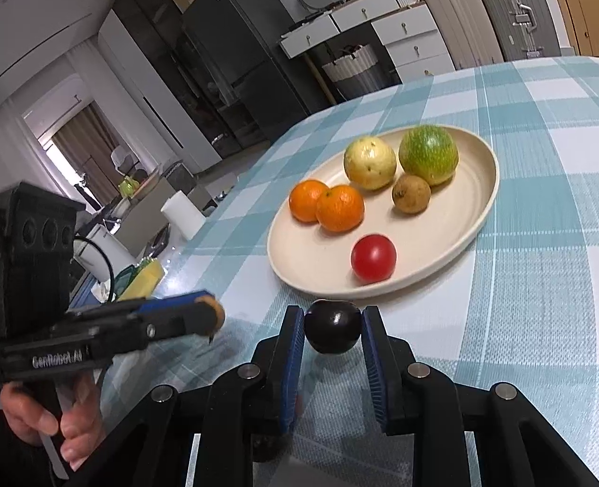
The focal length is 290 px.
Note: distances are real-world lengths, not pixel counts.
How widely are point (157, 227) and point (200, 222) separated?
2.055 feet

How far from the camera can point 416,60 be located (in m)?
1.304

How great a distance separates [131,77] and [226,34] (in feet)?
5.234

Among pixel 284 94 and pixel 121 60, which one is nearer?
pixel 284 94

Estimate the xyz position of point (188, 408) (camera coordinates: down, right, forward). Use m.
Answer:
(0.046, -0.033, 0.068)

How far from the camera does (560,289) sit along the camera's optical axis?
10.4 cm

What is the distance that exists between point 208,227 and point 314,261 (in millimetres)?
283

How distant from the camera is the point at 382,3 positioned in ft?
3.675

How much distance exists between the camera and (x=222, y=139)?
8.905ft

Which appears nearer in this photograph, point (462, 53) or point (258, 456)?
point (258, 456)

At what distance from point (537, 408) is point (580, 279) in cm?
7.4

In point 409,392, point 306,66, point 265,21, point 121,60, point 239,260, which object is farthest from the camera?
point 121,60

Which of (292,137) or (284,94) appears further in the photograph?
(284,94)

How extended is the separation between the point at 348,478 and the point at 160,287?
0.389 metres

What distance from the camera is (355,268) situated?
0.175m

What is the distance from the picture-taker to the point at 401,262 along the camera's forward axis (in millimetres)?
183

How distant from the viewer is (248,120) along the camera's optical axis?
2393mm

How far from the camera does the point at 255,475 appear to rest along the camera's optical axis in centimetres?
13.0

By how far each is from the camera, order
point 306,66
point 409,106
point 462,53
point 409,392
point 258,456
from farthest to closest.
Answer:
1. point 306,66
2. point 462,53
3. point 409,106
4. point 258,456
5. point 409,392

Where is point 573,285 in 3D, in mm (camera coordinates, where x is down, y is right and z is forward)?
(22, 142, 100)

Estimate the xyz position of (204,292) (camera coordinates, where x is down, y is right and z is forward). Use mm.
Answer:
(29, -57, 166)

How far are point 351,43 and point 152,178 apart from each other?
158.9cm

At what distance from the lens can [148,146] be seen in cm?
292.0
